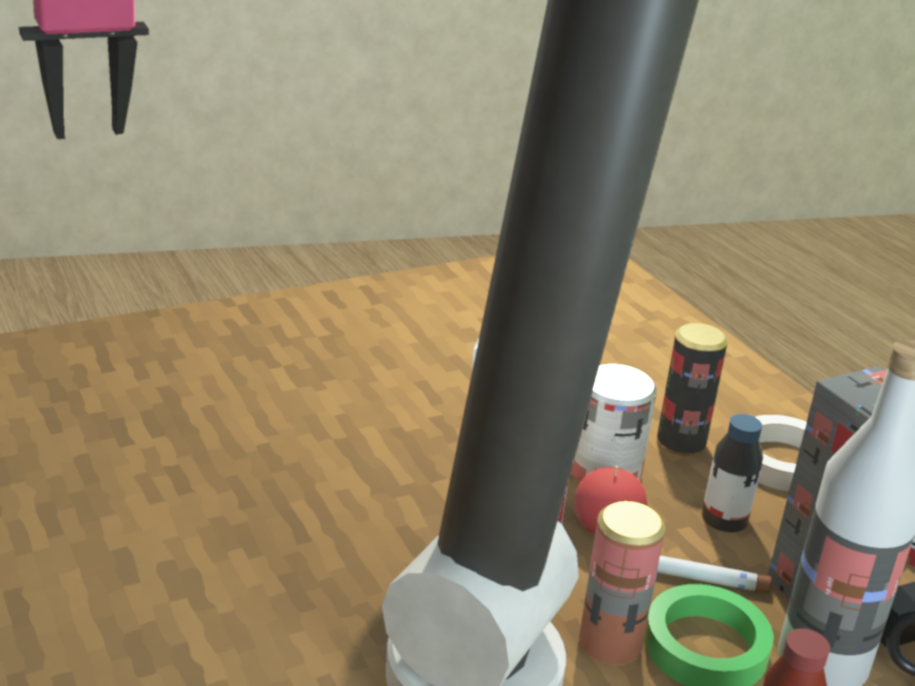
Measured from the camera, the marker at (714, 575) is 109 centimetres away.
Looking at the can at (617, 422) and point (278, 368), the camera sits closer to the can at (617, 422).
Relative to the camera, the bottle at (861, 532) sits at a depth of 91 centimetres.
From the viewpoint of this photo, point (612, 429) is 116 centimetres away.
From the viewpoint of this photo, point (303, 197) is 360 centimetres away.
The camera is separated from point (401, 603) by 90 centimetres.
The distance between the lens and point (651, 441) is 129 centimetres.
